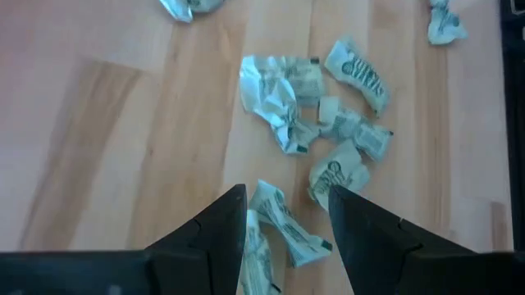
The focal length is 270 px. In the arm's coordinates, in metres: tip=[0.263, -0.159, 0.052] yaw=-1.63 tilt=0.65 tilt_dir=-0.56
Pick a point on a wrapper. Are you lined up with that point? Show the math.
Wrapper: at (279, 225)
Where the gripper would land if lowered straight down: (258, 199)
Gap right in the picture ≈ 0.011 m
Gap up in the picture ≈ -0.014 m
Picture right, in the arm's axes = (cos(yaw), sin(yaw)) = (cos(-1.63), sin(-1.63)) = (-0.059, -0.998)
Picture up, in the arm's axes = (-sin(yaw), cos(yaw)) = (0.998, -0.059)
Move = gap right * picture right + gap up * picture up = 0.011 * (-0.059, -0.998) + (-0.014) * (0.998, -0.059) = (-0.015, -0.010) m
New position = tip + move = (0.263, -0.159) + (-0.015, -0.010) = (0.248, -0.169) m
Distance to move = sqrt((-0.015)^2 + (-0.010)^2) = 0.018 m
Lined up (within 0.02 m)? 0.018 < 0.02, so yes
